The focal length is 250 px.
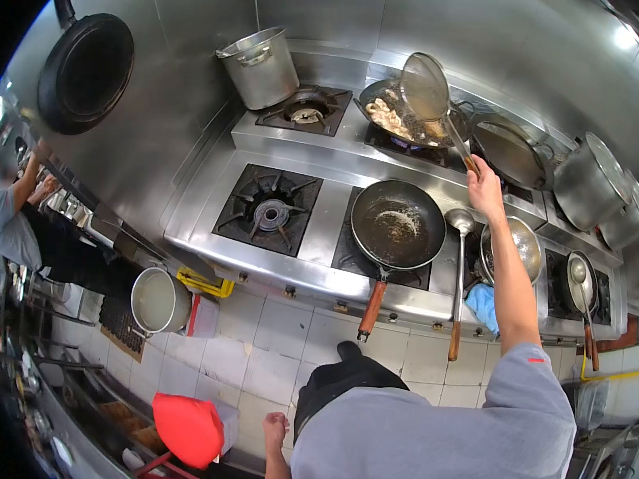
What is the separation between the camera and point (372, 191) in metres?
0.752

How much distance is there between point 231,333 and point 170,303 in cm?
57.2

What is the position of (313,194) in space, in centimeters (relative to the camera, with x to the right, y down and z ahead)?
(-2.2, -14.9, 81.4)

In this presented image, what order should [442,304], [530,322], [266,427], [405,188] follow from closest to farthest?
1. [530,322]
2. [266,427]
3. [442,304]
4. [405,188]

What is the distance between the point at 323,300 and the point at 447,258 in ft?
2.714

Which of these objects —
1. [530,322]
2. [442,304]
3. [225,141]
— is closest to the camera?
[530,322]

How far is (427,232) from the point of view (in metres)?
0.719

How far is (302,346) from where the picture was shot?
1324 millimetres

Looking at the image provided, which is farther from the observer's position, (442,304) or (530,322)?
(442,304)

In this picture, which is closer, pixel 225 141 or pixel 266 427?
pixel 266 427

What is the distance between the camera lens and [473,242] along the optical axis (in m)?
0.738

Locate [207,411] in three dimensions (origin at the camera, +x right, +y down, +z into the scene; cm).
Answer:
(-51.2, 73.7, 80.8)

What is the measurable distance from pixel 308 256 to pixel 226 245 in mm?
265

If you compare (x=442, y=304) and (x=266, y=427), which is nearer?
(x=266, y=427)

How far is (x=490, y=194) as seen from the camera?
0.380 metres

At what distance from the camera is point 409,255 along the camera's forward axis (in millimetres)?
703

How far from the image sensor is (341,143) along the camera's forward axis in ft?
2.604

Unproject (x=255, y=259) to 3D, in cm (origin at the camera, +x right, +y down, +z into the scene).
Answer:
(-19.7, 6.0, 74.3)

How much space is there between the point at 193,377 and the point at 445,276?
1463 mm

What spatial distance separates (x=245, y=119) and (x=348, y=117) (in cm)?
38.7

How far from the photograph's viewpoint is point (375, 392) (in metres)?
0.423

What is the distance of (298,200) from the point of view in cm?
82.0

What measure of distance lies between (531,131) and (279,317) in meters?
1.573
